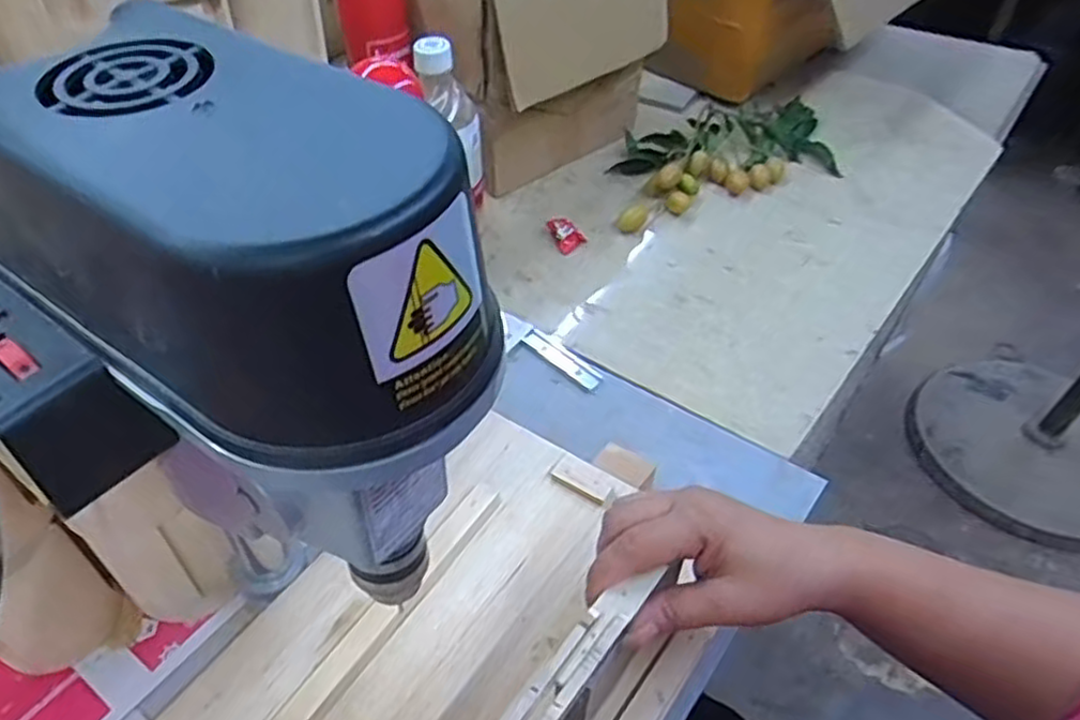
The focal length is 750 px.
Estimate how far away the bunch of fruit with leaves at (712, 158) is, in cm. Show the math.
Edges: (615, 223), (836, 162)
Actual span ≈ 24.3 cm
Span in the image = √((836 − 615)² + (223 − 162)²) = 229 px
Distance = focal length × actual span / span in the image = 750 × 24.3 / 229 = 79.6 cm
